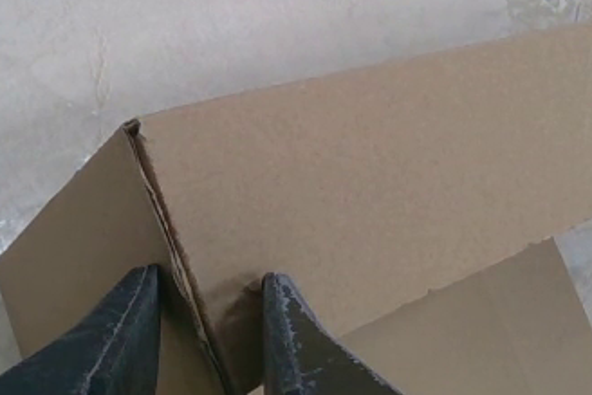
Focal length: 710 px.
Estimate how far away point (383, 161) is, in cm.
17.0
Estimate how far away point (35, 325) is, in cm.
25.5
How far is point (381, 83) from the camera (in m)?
0.175
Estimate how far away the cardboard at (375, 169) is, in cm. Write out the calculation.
Physical size ≈ 5.8 cm
Endpoints: (329, 77), (436, 291)
Size in pixels = √((436 - 329)² + (291 - 77)²) = 239 px
Distance from the camera = focal length · physical size / size in pixels = 710 · 5.8 / 239 = 17.2 cm
